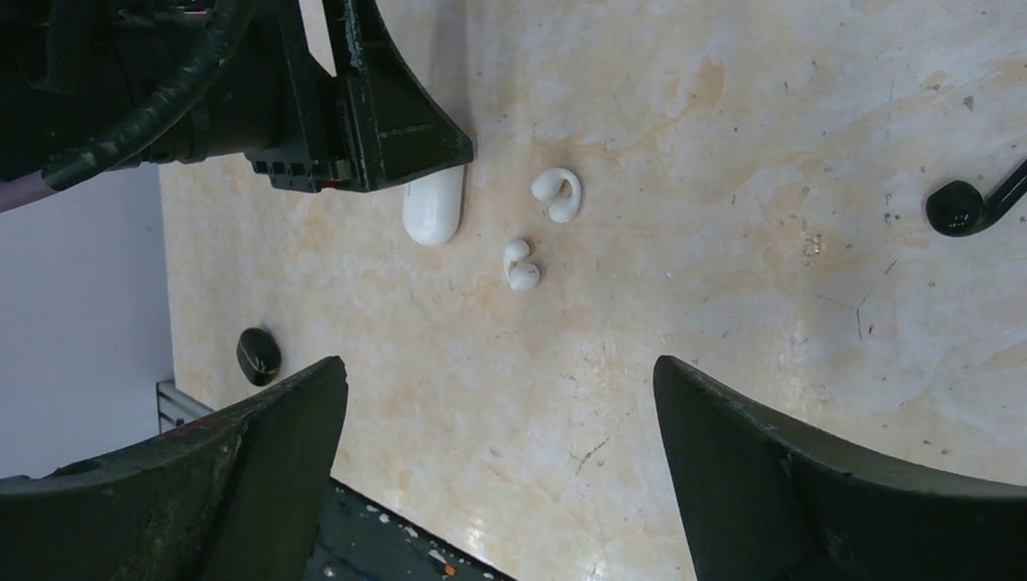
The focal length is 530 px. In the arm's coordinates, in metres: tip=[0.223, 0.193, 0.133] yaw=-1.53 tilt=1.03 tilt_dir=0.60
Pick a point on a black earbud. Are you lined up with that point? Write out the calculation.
Black earbud: pixel (964, 214)
Where the gripper would land if lowered vertically: (675, 329)
Error right in the picture ≈ 0.101 m
Error up in the picture ≈ 0.047 m
Picture right, in the arm's axes = (cos(yaw), sin(yaw)) = (cos(-1.53), sin(-1.53)) = (0.041, -0.999)
Picture up, in the arm's axes = (-sin(yaw), cos(yaw)) = (0.999, 0.041)
Move = error right · picture right + error up · picture up = 0.101 · (0.041, -0.999) + 0.047 · (0.999, 0.041) = (0.051, -0.099) m
New position = tip + move = (0.223, 0.193) + (0.051, -0.099) = (0.274, 0.094) m
Length of the move = √(0.051² + (-0.099)²) = 0.111 m
Lined up (within 0.02 m)? 0.111 ≥ 0.02, so no
